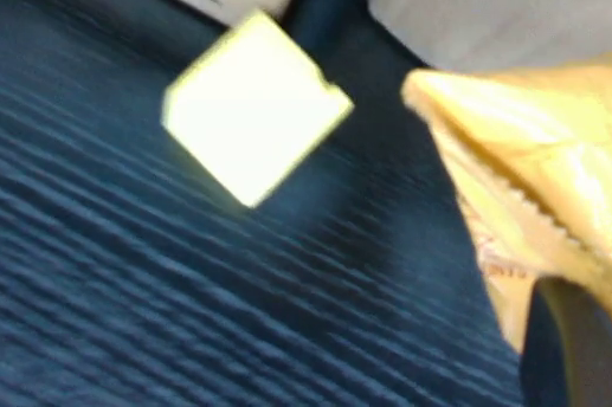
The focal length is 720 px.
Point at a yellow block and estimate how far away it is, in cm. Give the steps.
Location: (251, 108)
Edge pixels: (199, 160), (305, 54)
Apparent size = sqrt((305 - 199)^2 + (160 - 54)^2) = 150 px
True size: about 4.9 cm
Distance from the camera = focal length * true size / apparent size = 720 * 4.9 / 150 = 23.5 cm
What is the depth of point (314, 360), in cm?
23.7
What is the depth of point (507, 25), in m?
0.220
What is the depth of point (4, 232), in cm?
22.3
